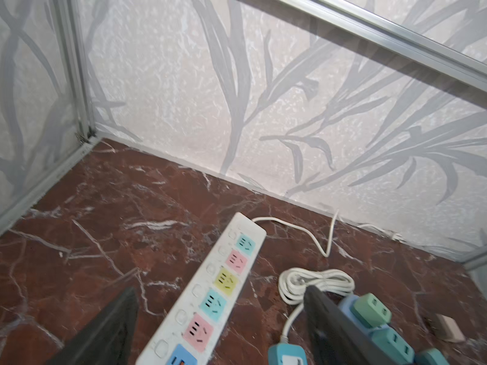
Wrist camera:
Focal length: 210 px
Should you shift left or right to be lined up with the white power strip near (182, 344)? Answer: Left
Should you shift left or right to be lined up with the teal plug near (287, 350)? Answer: Right
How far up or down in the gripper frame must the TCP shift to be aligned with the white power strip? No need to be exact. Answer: Down: 228 mm
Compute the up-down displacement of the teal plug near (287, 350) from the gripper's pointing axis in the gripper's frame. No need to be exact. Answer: Down: 270 mm
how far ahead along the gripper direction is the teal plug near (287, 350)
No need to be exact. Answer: 110 mm
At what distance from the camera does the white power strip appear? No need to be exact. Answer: 284 mm
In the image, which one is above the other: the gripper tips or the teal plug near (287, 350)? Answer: The gripper tips
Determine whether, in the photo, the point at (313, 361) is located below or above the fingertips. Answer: Below
